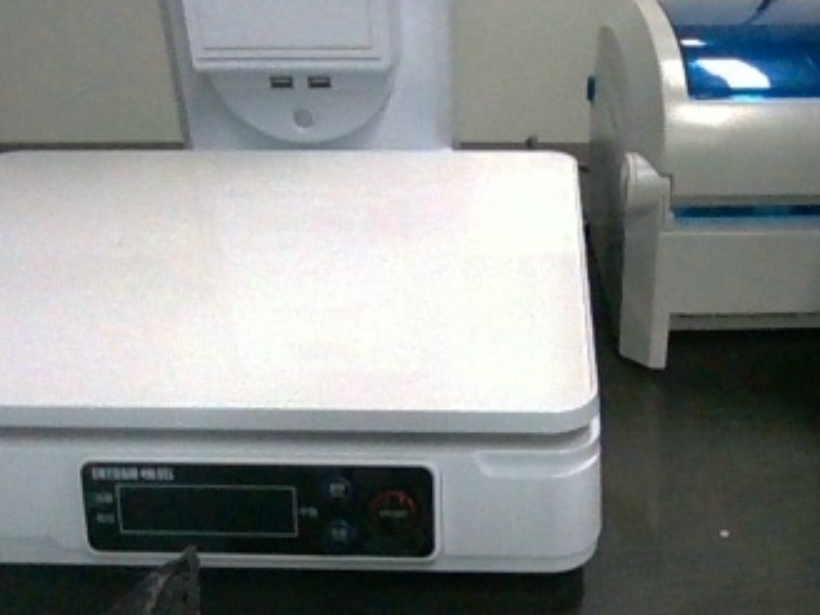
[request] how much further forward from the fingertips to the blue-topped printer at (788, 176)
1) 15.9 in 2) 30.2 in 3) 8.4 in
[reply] 1) 15.9 in
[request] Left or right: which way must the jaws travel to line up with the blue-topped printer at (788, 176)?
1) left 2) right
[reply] 2) right
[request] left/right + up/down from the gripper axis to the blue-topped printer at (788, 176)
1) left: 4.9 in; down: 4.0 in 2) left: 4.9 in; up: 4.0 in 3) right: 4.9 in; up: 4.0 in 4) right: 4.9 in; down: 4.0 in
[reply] 4) right: 4.9 in; down: 4.0 in
